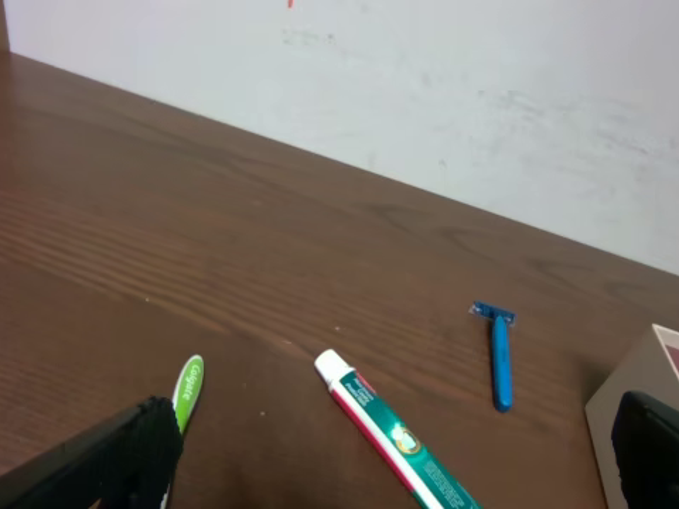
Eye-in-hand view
- If one arm comes in from the left edge of the photo and another from the right, which arm is farther from the blue razor at <502, 317>, left or right?
- Left
- If the gripper pulled the blue razor at <502, 317> sideways toward itself, which way would the blue razor at <502, 317> slide, left or right, from the camera's view?
- Left
- Does nudging the green toothbrush at <186, 396> toward the left edge of the picture mean closing in on the toothpaste tube at <425, 475> sideways?
- No
- If this photo were flipped top to bottom, would the green toothbrush at <186, 396> appear to the right or left of the toothpaste tube at <425, 475>?
- Left
- Moving straight from the camera at a steady speed, which of the blue razor at <502, 317> or the green toothbrush at <186, 396> would be reached sooner?
- The green toothbrush
